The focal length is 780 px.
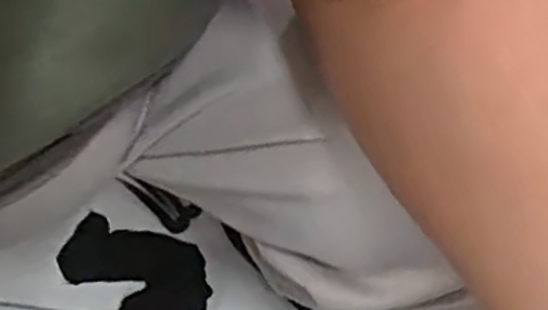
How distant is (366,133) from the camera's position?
30.1 centimetres

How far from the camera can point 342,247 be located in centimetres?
37.7

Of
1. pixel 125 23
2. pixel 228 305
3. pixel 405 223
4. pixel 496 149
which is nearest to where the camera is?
pixel 496 149

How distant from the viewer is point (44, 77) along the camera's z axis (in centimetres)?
31.4

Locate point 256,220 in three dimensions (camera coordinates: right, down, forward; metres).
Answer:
(-0.009, 0.035, 0.420)

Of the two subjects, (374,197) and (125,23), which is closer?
(125,23)

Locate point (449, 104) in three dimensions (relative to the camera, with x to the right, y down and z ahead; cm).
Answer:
(6.1, -1.8, 27.0)

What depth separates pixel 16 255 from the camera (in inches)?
31.14

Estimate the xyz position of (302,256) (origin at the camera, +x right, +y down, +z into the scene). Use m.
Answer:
(0.015, 0.054, 0.416)

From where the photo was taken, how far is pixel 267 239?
42.7 centimetres

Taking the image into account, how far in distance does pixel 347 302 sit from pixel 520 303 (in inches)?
6.27

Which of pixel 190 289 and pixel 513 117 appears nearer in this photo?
pixel 513 117

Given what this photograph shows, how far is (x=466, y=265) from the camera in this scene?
26.9cm

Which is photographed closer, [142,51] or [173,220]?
[142,51]

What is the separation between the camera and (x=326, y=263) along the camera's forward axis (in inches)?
15.84

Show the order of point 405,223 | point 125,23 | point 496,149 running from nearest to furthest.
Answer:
point 496,149, point 125,23, point 405,223

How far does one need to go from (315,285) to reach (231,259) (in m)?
0.368

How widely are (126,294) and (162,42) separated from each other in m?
0.480

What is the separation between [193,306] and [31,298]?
0.530ft

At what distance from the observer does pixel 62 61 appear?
0.311 metres

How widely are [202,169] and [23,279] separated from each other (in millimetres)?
434

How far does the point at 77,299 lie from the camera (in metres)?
0.781

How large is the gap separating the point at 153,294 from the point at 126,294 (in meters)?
0.028
